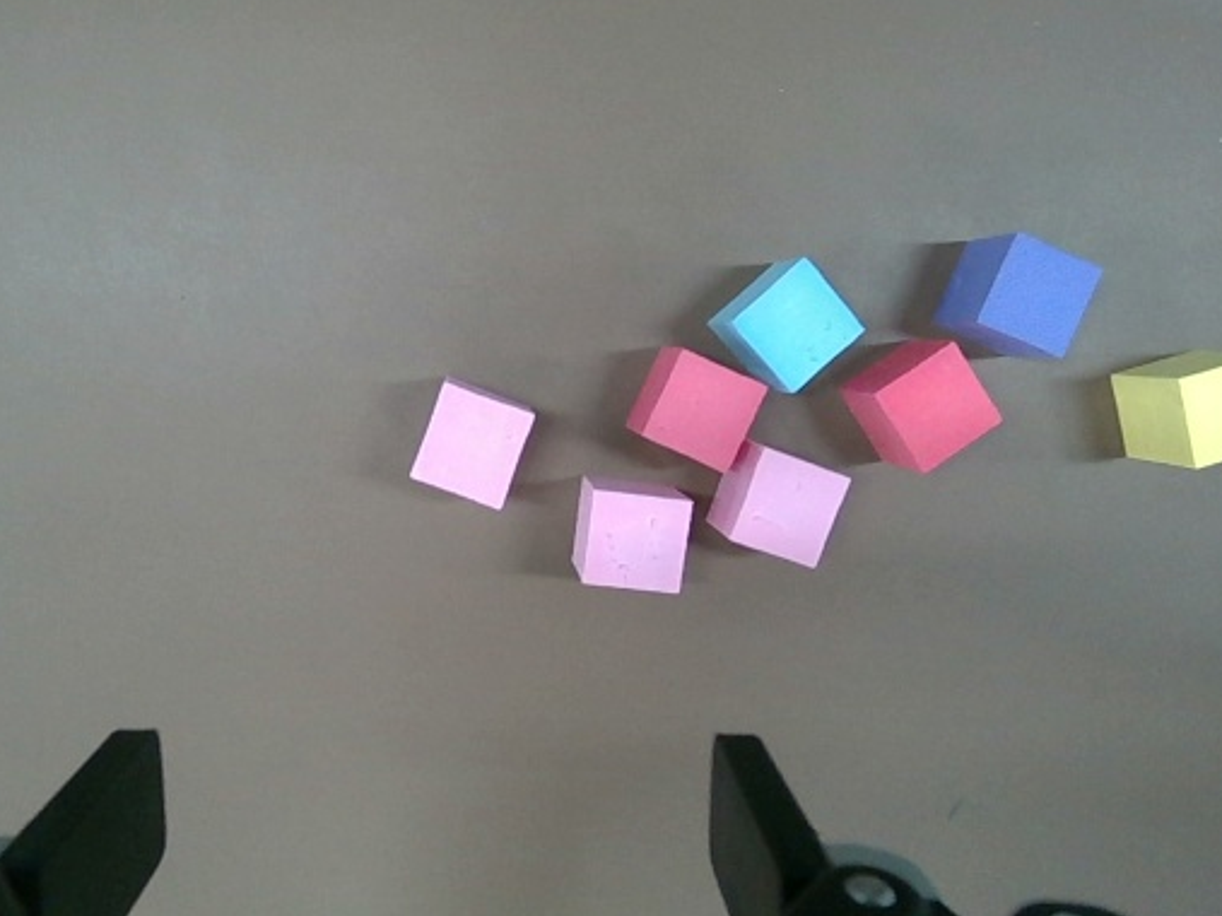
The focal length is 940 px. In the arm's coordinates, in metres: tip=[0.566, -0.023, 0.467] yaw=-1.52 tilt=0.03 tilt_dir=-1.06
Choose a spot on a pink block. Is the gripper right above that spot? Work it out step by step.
Pink block: pixel (473, 442)
Where the gripper would land: (459, 486)
Offset right in the picture ≈ 0.008 m
Offset up in the picture ≈ 0.028 m
Picture right, in the arm's axes = (cos(yaw), sin(yaw)) = (cos(-1.52), sin(-1.52)) = (0.051, -0.999)
Picture up, in the arm's axes = (-sin(yaw), cos(yaw)) = (0.999, 0.051)
Move = offset right × picture right + offset up × picture up = 0.008 × (0.051, -0.999) + 0.028 × (0.999, 0.051) = (0.028, -0.007) m
Target = tip + move = (0.566, -0.023) + (0.028, -0.007) = (0.594, -0.030) m
Length of the move = √(0.028² + (-0.007)²) = 0.029 m
Lined up (within 0.02 m)? 0.029 ≥ 0.02, so no
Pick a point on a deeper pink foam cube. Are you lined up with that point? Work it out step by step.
Deeper pink foam cube: pixel (697, 406)
Where the gripper would land: (459, 486)
Offset right in the picture ≈ 0.148 m
Offset up in the picture ≈ 0.047 m
Picture right, in the arm's axes = (cos(yaw), sin(yaw)) = (cos(-1.52), sin(-1.52)) = (0.051, -0.999)
Picture up, in the arm's axes = (-sin(yaw), cos(yaw)) = (0.999, 0.051)
Move = offset right × picture right + offset up × picture up = 0.148 × (0.051, -0.999) + 0.047 × (0.999, 0.051) = (0.055, -0.145) m
Target = tip + move = (0.566, -0.023) + (0.055, -0.145) = (0.621, -0.168) m
Length of the move = √(0.055² + (-0.145)²) = 0.155 m
Lined up (within 0.02 m)? 0.155 ≥ 0.02, so no
